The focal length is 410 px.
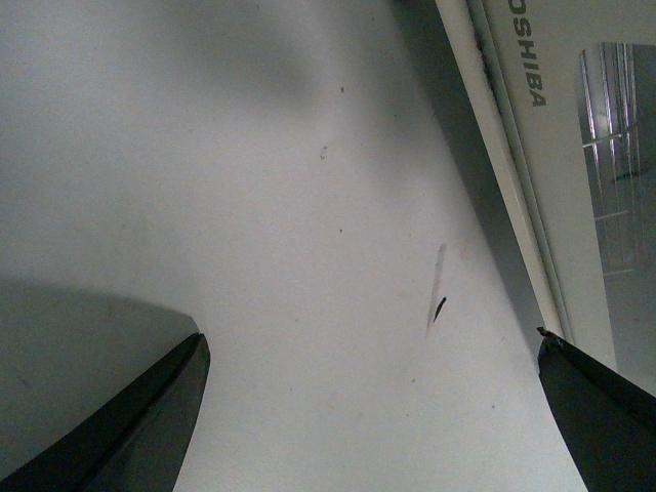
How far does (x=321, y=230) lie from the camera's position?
12.6 centimetres

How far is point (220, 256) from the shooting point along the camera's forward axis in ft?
0.335

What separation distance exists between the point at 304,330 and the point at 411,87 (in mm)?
102

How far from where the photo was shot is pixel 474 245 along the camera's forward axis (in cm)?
20.8

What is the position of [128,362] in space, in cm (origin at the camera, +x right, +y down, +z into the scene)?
(-4.4, 2.4, 8.9)

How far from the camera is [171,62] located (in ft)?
0.296

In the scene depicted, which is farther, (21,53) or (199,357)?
(199,357)

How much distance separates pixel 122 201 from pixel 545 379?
0.344 feet

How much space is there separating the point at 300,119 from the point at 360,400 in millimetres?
99

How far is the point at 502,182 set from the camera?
151mm

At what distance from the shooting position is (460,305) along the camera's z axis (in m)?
0.202

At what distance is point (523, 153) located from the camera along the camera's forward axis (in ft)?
0.472

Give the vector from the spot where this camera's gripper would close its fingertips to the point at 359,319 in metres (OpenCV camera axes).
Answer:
(0.002, 0.002, 0.042)

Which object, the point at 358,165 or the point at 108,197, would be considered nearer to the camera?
the point at 108,197

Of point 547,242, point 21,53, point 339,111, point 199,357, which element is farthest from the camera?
point 547,242

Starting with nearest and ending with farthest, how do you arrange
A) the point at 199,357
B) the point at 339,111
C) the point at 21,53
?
1. the point at 21,53
2. the point at 199,357
3. the point at 339,111

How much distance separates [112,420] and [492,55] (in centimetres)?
13.4

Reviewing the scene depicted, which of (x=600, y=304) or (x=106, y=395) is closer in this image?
(x=106, y=395)

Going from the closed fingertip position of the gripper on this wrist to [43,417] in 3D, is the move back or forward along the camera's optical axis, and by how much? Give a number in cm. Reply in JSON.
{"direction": "back", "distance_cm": 2.2}

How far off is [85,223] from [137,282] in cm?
1.6

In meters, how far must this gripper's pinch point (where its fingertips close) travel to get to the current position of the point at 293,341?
0.028

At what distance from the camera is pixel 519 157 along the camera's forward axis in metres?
0.146

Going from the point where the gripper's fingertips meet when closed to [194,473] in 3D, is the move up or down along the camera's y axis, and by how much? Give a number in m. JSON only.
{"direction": "down", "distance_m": 0.034}

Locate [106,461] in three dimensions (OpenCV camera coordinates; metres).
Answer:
(-0.034, 0.033, 0.063)

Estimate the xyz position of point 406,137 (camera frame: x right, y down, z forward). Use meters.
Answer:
(0.030, -0.044, 0.157)

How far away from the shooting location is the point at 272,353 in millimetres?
116

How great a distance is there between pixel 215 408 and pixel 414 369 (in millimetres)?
97
